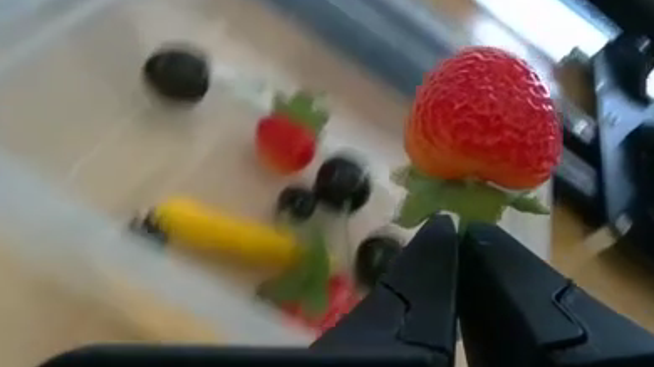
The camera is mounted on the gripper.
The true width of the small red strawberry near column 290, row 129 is 2.5 centimeters.
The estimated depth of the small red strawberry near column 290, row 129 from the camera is 23.0 centimeters.
